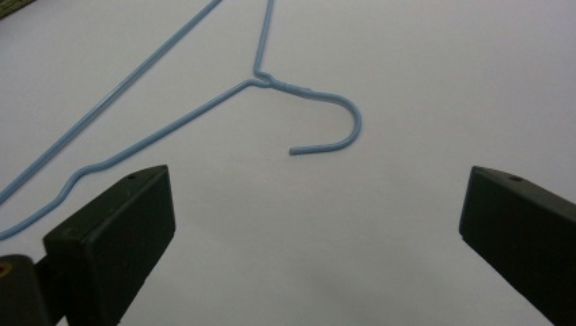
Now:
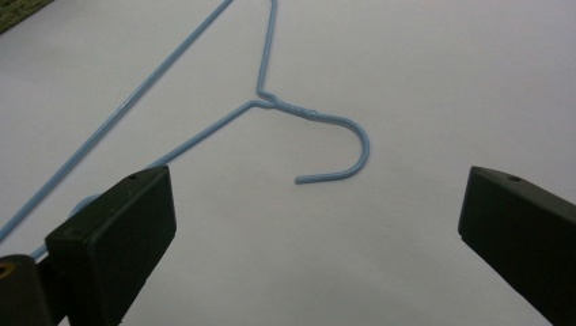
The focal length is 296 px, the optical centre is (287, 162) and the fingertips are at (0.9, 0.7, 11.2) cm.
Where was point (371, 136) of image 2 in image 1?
[363, 112]
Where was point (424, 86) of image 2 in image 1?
[415, 69]
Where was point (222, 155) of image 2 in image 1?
[218, 129]
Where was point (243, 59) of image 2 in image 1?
[241, 42]
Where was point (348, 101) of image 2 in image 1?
[341, 81]
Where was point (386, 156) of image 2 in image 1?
[378, 130]
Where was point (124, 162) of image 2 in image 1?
[121, 135]
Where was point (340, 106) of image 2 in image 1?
[333, 85]
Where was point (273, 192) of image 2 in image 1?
[267, 162]
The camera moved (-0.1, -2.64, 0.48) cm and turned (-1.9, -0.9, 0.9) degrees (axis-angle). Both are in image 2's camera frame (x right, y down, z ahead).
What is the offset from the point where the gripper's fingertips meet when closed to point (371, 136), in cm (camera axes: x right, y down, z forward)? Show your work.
Match in image 1: (363, 112)
Lens distortion: small
With the camera's turn undone = (363, 112) rotated by (1.9, 0.9, -0.9) degrees = (368, 100)
Disparity in y = 100 - 136 = -36 px
Pixels from centre = 100 - 162 = -62 px
Depth = (focal length · move down - pixels from centre · move ahead) / disparity = (296 · (-2.64) - (-62) · 0.48) / (-36) = (-781.44 - (-29.76)) / (-36) = -751.68 / (-36) = 20.9 cm
Right of the camera = (x - centre x) · depth / focal length = (371 - 287) · 20.9 / 296 = 5.9 cm
Down from the camera = (y - centre y) · depth / focal length = (136 - 162) · 20.9 / 296 = -1.8 cm
Offset = (right, down, depth) - fingertips = (5.9, -1.8, 20.9) - (0.9, 0.7, 11.2) = (5.0, -2.5, 9.7) cm
Between the fingers? no
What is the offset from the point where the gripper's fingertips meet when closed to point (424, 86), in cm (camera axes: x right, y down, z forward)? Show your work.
Match in image 1: (415, 69)
Lens distortion: small
With the camera's turn undone = (415, 69) rotated by (1.9, 0.9, -0.9) degrees = (420, 55)
Disparity in y = 55 - 86 = -31 px
Pixels from centre = 55 - 162 = -107 px
Depth = (focal length · move down - pixels from centre · move ahead) / disparity = (296 · (-2.64) - (-107) · 0.48) / (-31) = (-781.44 - (-51.36)) / (-31) = -730.08 / (-31) = 23.6 cm
Right of the camera = (x - centre x) · depth / focal length = (424 - 287) · 23.6 / 296 = 10.9 cm
Down from the camera = (y - centre y) · depth / focal length = (86 - 162) · 23.6 / 296 = -6.1 cm
Offset = (right, down, depth) - fingertips = (10.9, -6.1, 23.6) - (0.9, 0.7, 11.2) = (10.0, -6.8, 12.4) cm
Between the fingers? no
